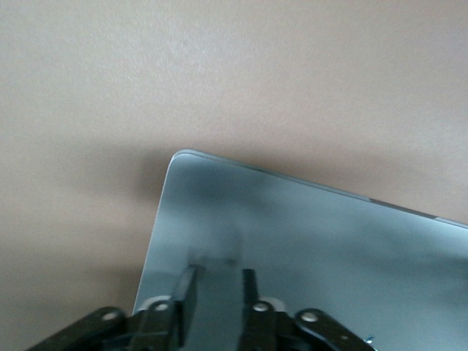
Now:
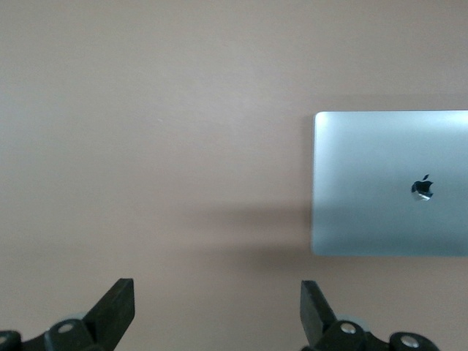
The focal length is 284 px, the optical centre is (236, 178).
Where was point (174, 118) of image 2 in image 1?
out of view
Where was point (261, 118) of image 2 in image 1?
[37, 123]
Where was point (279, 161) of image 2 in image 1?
[68, 237]
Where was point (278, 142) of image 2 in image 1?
[72, 194]
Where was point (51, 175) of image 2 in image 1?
out of view
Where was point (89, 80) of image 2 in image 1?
out of view
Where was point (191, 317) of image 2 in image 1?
out of view
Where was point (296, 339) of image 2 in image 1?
out of view
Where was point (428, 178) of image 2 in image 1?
[370, 335]
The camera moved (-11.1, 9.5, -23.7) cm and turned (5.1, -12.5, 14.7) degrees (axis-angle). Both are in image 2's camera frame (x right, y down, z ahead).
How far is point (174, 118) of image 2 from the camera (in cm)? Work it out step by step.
Same point in image 1: out of view, so can't triangulate
Depth by eye ≈ 41.6 cm
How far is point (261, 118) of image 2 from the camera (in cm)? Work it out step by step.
Same point in image 1: (37, 123)
Lens distortion: small
Without the rotation = (37, 123) rotated by (-5.1, 12.5, -14.7) degrees = (115, 192)
Shift in x = 115 - 261 = -146 px
Pixels from centre = 115 - 236 = -121 px
Depth = (focal length * move right - pixels from centre * move ahead) / shift = (284 * (-11.1) - (-121) * (-23.7)) / (-146) = (-3152.4 - 2867.7) / (-146) = -6020.1 / (-146) = 41.2 cm
